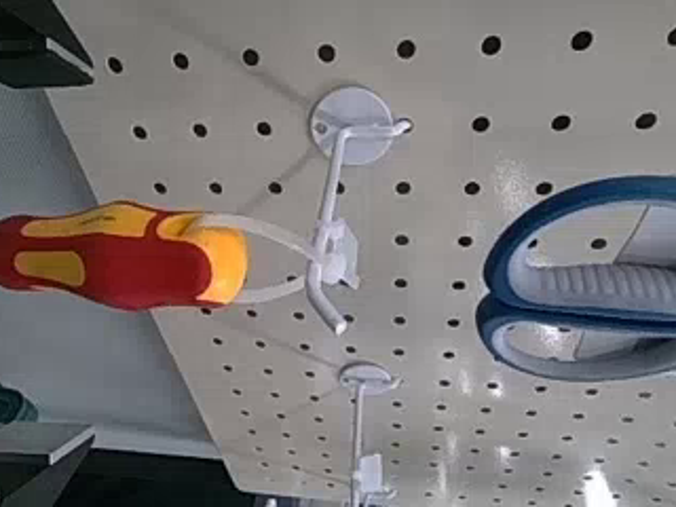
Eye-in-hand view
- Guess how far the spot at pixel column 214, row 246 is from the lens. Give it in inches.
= 4.7
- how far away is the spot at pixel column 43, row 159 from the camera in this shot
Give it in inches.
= 10.2
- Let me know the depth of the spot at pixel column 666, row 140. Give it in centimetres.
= 17.6
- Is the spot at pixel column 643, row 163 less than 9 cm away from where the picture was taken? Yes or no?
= No
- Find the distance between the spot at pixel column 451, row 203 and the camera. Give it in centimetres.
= 20.4
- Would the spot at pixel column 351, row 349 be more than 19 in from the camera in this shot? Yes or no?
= No
